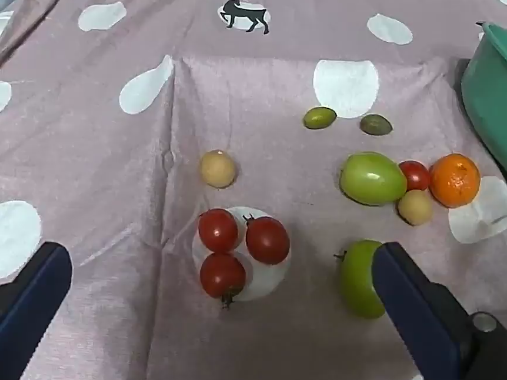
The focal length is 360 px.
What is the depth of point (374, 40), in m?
0.42
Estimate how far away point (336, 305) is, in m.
0.21
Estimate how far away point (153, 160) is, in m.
0.25
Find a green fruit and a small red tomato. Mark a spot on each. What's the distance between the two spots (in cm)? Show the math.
Green fruit: pixel (370, 179), depth ≈ 24.4 cm
Small red tomato: pixel (269, 242), depth ≈ 21.7 cm
Offset in the image plane ≈ 8.5 cm
Depth offset = 24.4 - 21.7 = 2.7 cm
Total distance = √(offset in the image plane² + depth offset²) = √(8.5² + 2.7²) = 8.9 cm
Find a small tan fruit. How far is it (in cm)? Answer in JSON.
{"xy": [416, 205], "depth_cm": 23.9}
